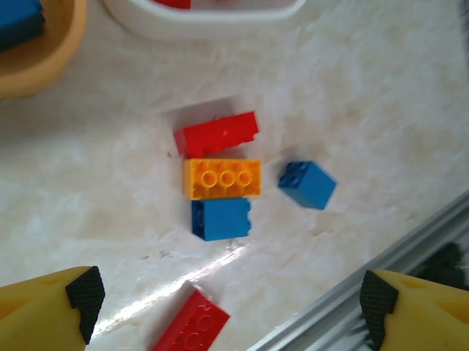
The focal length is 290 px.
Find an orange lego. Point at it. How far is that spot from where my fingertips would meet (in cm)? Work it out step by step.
Where the fingertips would meet: pixel (232, 282), depth ~ 9.4 cm
Orange lego: pixel (210, 178), depth ~ 23.2 cm
Forward = object depth - fingertip depth = 23.2 - 9.4 = 13.8 cm
Right of the fingertips ~ -1.6 cm
Down from the fingertips ~ -3.4 cm
Distance = sqrt(forward**2 + right**2 + down**2) = sqrt(13.8**2 + (-1.6)**2 + (-3.4)**2) = 14.3 cm
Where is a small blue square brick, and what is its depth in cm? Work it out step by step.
Location: (305, 182)
Edges: (284, 171), (331, 196)
Apparent size = sqrt((331 - 284)**2 + (196 - 171)**2) = 53 px
Actual size ~ 4.9 cm
Distance = focal length * actual size / apparent size = 290 * 4.9 / 53 = 26.8 cm
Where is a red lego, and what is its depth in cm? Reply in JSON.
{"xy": [194, 329], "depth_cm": 22.7}
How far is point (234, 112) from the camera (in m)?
0.264
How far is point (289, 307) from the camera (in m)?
0.293
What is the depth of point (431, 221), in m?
0.398
